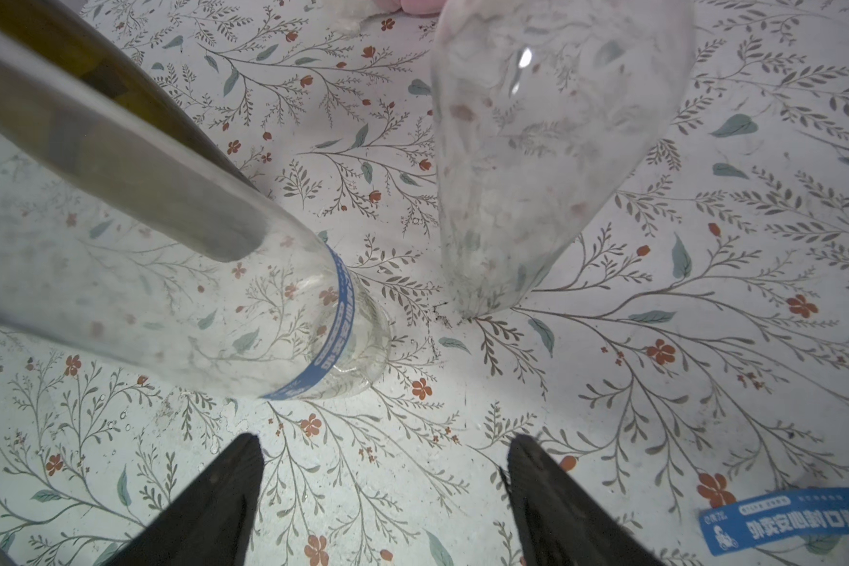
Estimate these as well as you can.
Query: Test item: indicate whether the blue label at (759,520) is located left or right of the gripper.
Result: Right
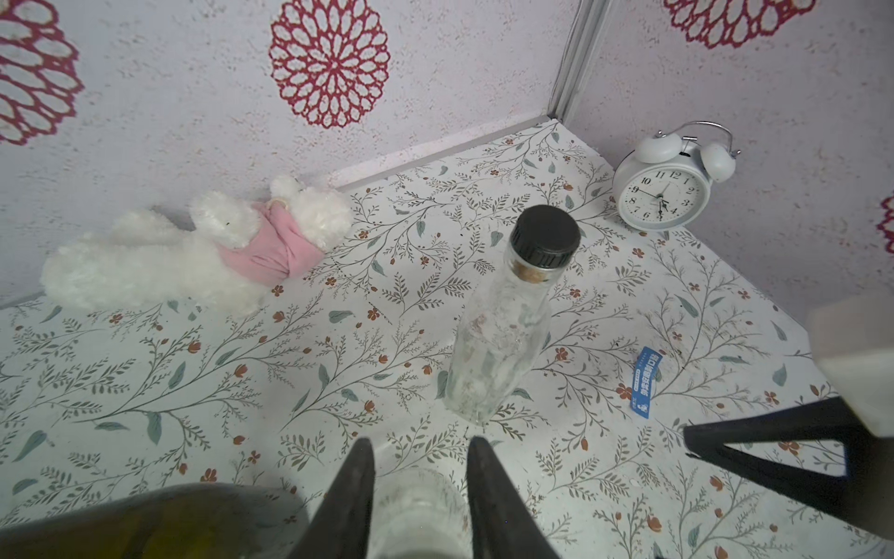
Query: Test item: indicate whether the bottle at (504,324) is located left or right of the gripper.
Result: Right
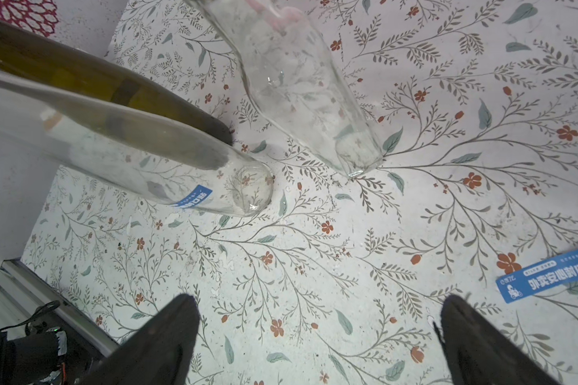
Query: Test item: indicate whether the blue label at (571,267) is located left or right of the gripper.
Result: Right
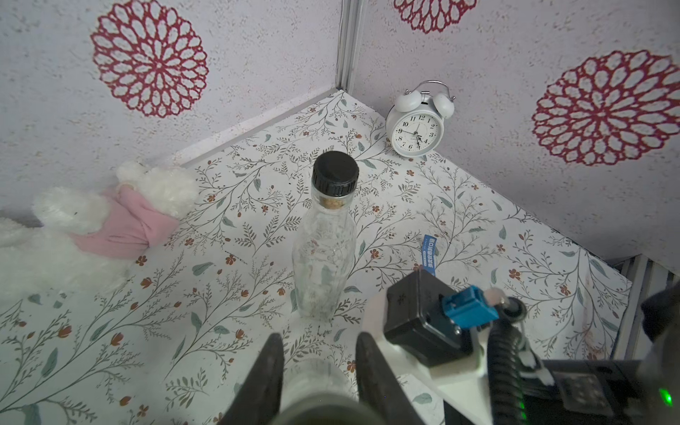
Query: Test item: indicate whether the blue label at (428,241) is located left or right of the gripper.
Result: Right
